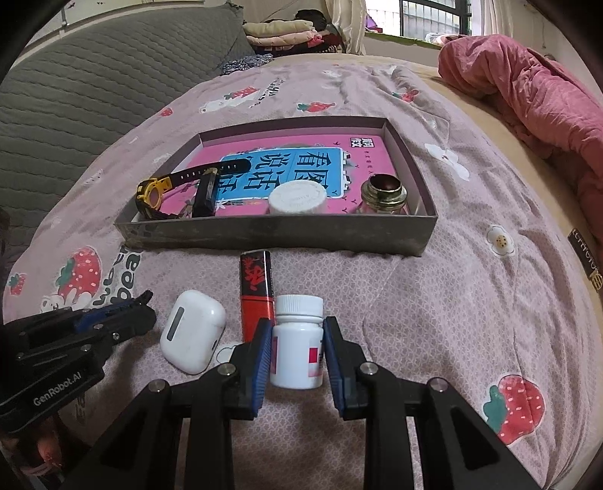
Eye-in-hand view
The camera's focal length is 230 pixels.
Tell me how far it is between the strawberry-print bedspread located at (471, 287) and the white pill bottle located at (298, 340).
Best guess: 136 millimetres.
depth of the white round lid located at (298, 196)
189 millimetres, roughly.
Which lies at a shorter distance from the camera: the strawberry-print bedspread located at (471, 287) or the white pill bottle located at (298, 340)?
The white pill bottle sits closer.
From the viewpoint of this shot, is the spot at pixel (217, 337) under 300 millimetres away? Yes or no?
yes
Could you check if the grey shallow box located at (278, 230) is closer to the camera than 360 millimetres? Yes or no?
yes
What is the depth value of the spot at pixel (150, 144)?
The camera is 400 millimetres from the spot at pixel (150, 144).
